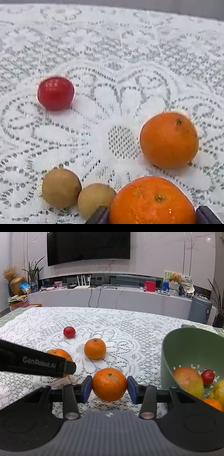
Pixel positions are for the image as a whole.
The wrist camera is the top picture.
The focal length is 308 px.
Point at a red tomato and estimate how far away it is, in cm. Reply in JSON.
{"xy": [56, 93], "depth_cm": 24.8}
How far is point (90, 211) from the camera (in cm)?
18.2
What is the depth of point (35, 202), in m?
0.197
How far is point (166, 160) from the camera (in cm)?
22.7
